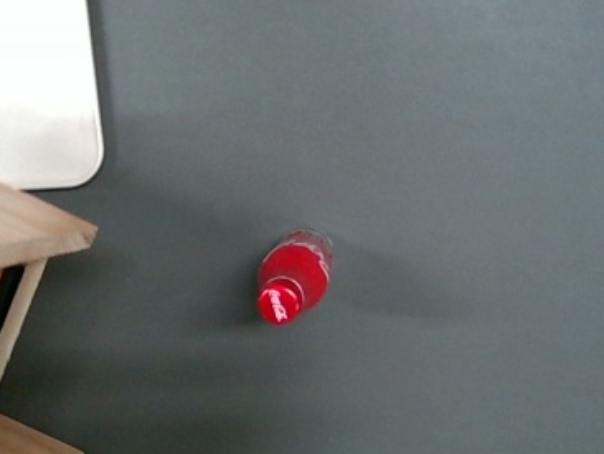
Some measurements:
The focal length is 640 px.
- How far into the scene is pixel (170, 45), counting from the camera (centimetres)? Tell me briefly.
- Pixel (170, 45) lies at roughly 58.4 cm from the camera.
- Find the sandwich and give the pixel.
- I can't answer that: there isn't a sandwich in the photo.
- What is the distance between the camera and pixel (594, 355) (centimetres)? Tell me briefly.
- Relative to the camera, pixel (594, 355) sits at a depth of 58.1 cm.
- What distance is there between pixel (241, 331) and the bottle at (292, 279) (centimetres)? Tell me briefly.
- The 3D distance between pixel (241, 331) and the bottle at (292, 279) comes to 20.0 cm.
